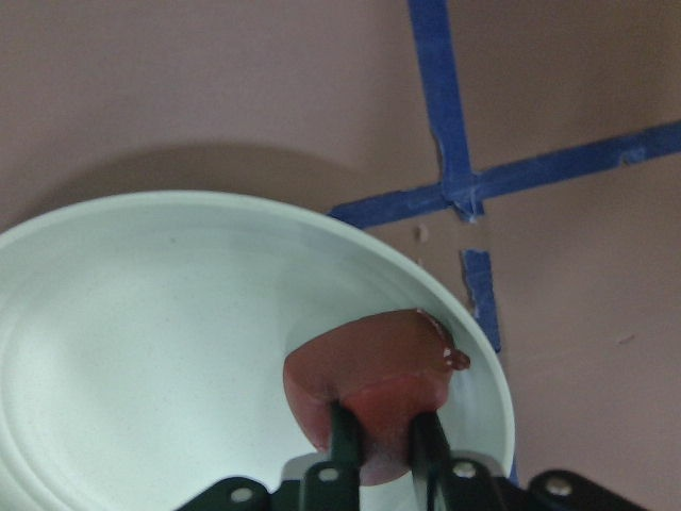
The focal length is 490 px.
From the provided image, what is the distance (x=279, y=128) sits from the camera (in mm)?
142

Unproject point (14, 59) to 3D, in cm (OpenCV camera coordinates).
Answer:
(-8.8, -5.3, 13.1)

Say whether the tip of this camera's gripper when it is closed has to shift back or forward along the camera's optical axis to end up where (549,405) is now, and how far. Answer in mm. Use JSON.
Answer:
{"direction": "forward", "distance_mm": 34}

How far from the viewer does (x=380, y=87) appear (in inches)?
5.47

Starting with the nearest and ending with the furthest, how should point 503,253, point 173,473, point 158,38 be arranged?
point 158,38 → point 503,253 → point 173,473

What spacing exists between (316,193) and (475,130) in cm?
5.1

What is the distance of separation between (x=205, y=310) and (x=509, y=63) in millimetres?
116

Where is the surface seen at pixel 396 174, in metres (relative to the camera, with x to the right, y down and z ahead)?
(0.016, -0.025, 0.150)

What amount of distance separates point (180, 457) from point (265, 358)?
0.194 ft

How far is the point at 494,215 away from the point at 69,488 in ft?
0.62

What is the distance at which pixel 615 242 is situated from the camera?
164mm

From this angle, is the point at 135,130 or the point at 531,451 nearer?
the point at 135,130

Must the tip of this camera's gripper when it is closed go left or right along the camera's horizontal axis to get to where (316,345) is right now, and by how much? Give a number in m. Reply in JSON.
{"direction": "left", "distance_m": 0.021}

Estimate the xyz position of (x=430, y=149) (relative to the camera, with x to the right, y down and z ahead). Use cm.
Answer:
(2.6, -3.2, 14.7)

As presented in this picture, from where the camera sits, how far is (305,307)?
15.6 cm

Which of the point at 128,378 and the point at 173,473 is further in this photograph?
the point at 173,473

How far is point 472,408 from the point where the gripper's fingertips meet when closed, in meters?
0.03

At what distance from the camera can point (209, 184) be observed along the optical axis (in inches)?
5.84

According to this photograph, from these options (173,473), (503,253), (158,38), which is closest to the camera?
(158,38)

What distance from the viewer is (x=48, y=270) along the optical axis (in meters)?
0.14

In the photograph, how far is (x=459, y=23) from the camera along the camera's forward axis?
0.13 meters

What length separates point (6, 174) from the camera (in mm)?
144

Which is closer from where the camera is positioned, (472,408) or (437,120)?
(437,120)

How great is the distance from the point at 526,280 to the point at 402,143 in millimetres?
65

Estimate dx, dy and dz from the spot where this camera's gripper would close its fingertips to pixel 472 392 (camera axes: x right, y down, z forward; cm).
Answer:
(3.1, -1.3, 0.4)

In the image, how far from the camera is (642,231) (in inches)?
6.40

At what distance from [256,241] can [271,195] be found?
0.02m
